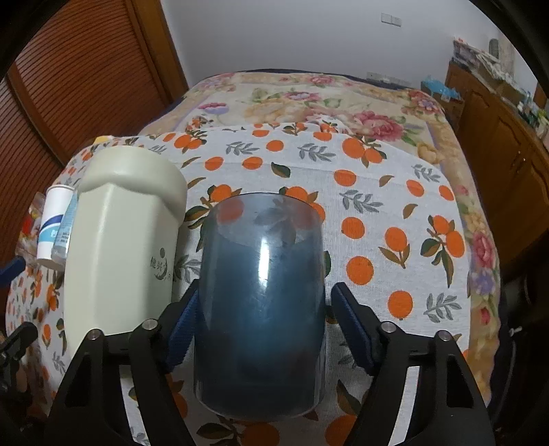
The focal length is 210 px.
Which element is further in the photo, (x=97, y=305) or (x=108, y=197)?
(x=108, y=197)

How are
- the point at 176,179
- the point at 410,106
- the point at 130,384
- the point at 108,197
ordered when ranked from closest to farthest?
1. the point at 130,384
2. the point at 108,197
3. the point at 176,179
4. the point at 410,106

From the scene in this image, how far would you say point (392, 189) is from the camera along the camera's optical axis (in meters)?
0.169

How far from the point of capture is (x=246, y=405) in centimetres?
6.2

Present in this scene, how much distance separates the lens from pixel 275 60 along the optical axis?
1481 millimetres

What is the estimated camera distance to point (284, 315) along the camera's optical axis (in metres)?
0.077

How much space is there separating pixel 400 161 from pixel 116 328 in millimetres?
268

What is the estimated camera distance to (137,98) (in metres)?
0.794

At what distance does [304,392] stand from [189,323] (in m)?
0.059

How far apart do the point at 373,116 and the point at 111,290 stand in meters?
0.911

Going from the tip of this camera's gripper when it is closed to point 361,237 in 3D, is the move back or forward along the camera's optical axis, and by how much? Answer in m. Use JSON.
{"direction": "forward", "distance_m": 0.022}

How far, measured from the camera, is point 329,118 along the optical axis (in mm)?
664

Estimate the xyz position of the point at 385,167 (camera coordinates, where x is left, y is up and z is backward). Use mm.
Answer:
(-117, 61, -183)

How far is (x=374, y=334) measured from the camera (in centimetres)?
6.9

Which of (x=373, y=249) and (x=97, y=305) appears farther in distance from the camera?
(x=373, y=249)

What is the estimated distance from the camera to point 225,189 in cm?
19.0

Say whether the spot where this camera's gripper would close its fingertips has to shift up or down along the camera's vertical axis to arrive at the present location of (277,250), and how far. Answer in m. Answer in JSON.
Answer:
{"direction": "up", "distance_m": 0.027}

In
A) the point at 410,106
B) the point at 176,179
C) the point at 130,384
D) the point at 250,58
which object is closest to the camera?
the point at 130,384

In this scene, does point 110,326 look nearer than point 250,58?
Yes

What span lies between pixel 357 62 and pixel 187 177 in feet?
6.422

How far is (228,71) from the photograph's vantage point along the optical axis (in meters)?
1.669

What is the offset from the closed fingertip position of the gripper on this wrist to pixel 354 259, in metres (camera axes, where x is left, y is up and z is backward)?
(-0.061, 0.014, -0.014)

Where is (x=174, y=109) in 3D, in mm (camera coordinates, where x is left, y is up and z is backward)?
(455, 567, -831)

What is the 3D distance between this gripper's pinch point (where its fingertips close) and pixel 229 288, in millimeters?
51

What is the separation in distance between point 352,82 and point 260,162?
105.1 cm

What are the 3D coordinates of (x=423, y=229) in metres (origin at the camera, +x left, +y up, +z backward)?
(-0.132, -0.002, -0.146)

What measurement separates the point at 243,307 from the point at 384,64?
209.6 cm
